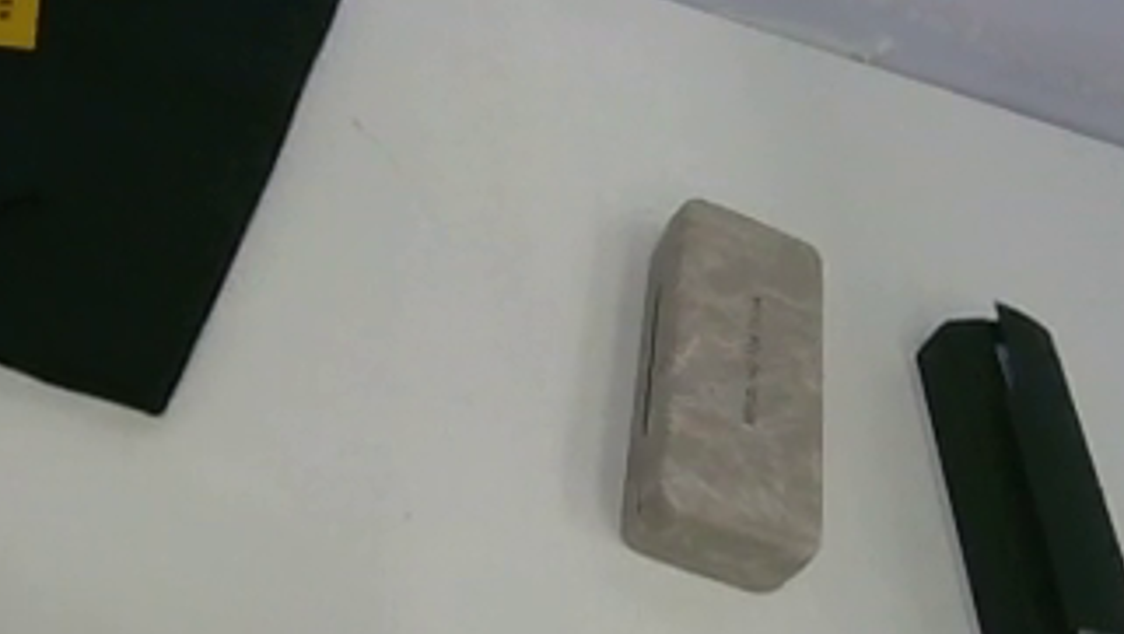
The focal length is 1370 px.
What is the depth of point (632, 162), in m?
0.609
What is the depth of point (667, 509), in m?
0.477
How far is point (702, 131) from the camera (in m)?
0.640
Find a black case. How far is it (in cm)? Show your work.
Location: (1052, 593)
Edges: (957, 524), (1098, 481)
Size in the image = √((1098 - 957)² + (524 - 481)²) = 147 px
True size ≈ 5.8 cm
Distance from the camera = focal length × true size / size in the image = 1370 × 5.8 / 147 = 54.1 cm
